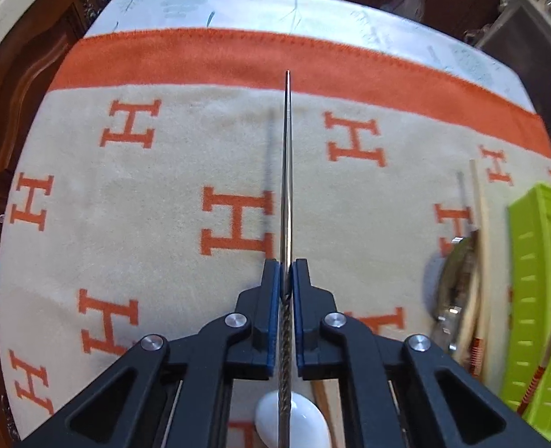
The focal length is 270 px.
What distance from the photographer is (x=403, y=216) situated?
183mm

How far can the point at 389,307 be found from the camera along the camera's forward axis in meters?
0.167

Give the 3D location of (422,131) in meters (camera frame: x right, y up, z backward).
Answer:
(0.129, 0.078, -0.205)

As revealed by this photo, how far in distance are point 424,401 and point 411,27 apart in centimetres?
39.0

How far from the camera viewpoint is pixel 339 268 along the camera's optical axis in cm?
16.9

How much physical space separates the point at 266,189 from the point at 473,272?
0.169m

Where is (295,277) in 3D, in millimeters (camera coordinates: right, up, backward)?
(8, -22, -113)

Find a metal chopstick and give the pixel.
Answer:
(286,188)

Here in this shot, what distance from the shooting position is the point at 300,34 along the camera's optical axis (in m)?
0.221

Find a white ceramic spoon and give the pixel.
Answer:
[294, 433]

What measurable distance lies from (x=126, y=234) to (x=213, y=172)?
7.1 cm

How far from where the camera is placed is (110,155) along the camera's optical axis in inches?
6.54

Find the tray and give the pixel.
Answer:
(538, 294)

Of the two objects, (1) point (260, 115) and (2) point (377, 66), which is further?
(2) point (377, 66)

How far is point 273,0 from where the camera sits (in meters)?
0.232

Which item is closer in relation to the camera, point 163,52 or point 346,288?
point 346,288

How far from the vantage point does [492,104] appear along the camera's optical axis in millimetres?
238

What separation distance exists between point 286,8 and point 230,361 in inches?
12.43

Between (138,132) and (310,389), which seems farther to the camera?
(138,132)

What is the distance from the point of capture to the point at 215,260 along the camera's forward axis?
0.161 meters

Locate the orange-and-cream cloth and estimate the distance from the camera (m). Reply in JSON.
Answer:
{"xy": [115, 197], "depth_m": 0.161}
